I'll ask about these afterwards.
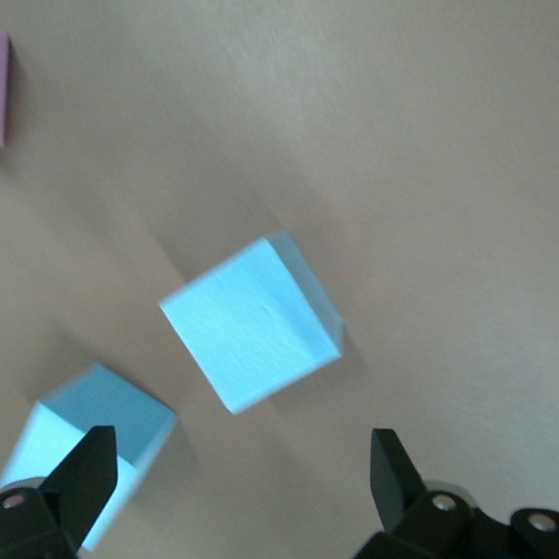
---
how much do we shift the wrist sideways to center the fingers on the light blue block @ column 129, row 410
2.9 inches left.
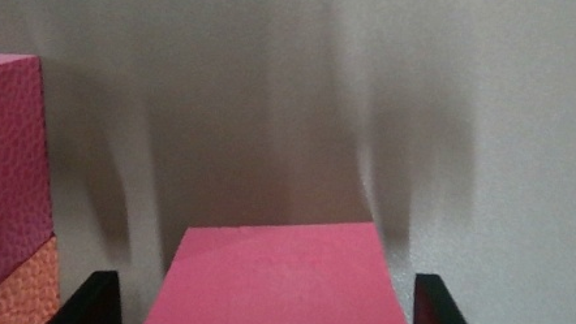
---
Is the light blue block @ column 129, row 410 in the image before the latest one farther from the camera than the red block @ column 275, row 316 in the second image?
Yes.
